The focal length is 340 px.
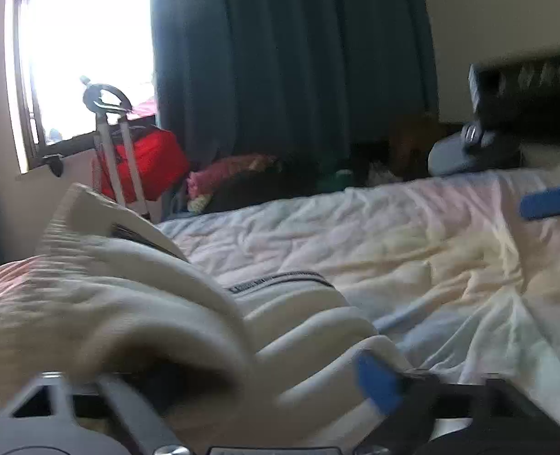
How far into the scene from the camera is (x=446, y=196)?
0.58m

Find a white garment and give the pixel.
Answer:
[161, 301]

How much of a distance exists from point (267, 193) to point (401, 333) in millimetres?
973

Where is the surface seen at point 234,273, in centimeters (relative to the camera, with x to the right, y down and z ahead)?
(-5.9, 6.0, 44.0)

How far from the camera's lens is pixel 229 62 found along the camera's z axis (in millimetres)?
1618

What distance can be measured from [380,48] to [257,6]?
0.74 metres

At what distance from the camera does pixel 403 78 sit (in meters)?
1.81

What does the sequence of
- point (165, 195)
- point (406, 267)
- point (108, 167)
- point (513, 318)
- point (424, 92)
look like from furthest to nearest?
point (424, 92) > point (165, 195) > point (108, 167) > point (406, 267) > point (513, 318)

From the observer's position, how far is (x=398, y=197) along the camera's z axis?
605 mm

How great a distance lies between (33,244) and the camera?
173.0 cm

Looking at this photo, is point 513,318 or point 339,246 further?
point 339,246

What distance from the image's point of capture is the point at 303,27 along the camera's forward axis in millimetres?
1621

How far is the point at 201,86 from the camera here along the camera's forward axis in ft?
5.32

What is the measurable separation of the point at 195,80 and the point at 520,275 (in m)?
1.68

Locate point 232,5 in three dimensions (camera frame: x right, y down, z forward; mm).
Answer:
(-246, -1209, 1544)

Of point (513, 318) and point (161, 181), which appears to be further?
point (161, 181)

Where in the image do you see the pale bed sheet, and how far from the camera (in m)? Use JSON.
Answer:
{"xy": [431, 251], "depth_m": 0.409}

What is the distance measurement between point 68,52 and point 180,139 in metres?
1.01

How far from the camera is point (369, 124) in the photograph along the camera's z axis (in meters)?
1.84
